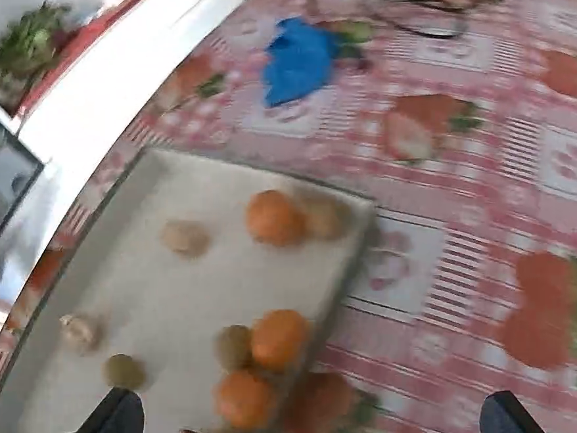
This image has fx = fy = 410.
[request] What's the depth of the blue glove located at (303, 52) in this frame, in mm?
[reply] That's 358 millimeters.
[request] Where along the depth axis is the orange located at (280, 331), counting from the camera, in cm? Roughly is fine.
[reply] Looks like 23 centimeters.
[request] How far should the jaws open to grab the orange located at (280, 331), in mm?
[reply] Roughly 30 millimeters.
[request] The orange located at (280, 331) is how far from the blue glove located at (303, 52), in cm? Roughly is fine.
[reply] It's about 28 centimeters.
